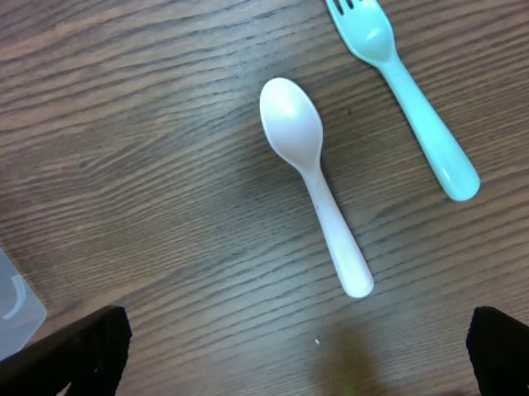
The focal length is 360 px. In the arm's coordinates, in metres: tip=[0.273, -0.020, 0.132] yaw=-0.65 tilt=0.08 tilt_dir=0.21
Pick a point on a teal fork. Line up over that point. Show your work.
Teal fork: pixel (360, 20)
Going straight down, the gripper lands at: (282, 171)
Gap right in the image ≈ 0.042 m
Gap up in the image ≈ 0.086 m
Image right, in the arm's axes = (cos(yaw), sin(yaw)) = (cos(-0.65), sin(-0.65)) = (0.796, -0.605)
Image up, in the arm's axes = (-sin(yaw), cos(yaw)) = (0.605, 0.796)
Move = gap right · image right + gap up · image up = 0.042 · (0.796, -0.605) + 0.086 · (0.605, 0.796) = (0.085, 0.043) m
Goal = tip + move = (0.273, -0.020) + (0.085, 0.043) = (0.358, 0.023) m
Length of the move = √(0.085² + 0.043²) = 0.095 m
Lined up before the move (within 0.02 m)? 0.095 ≥ 0.02, so no
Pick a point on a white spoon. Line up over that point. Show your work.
White spoon: pixel (292, 125)
Going straight down, the gripper lands at: (282, 171)
Gap right in the image ≈ 0.006 m
Gap up in the image ≈ 0.031 m
Image right, in the arm's axes = (cos(yaw), sin(yaw)) = (cos(-0.65), sin(-0.65)) = (0.796, -0.605)
Image up, in the arm's axes = (-sin(yaw), cos(yaw)) = (0.605, 0.796)
Move = gap right · image right + gap up · image up = 0.006 · (0.796, -0.605) + 0.031 · (0.605, 0.796) = (0.024, 0.021) m
Goal = tip + move = (0.273, -0.020) + (0.024, 0.021) = (0.297, 0.001) m
Length of the move = √(0.024² + 0.021²) = 0.032 m
Lined up before the move (within 0.02 m)? 0.032 ≥ 0.02, so no
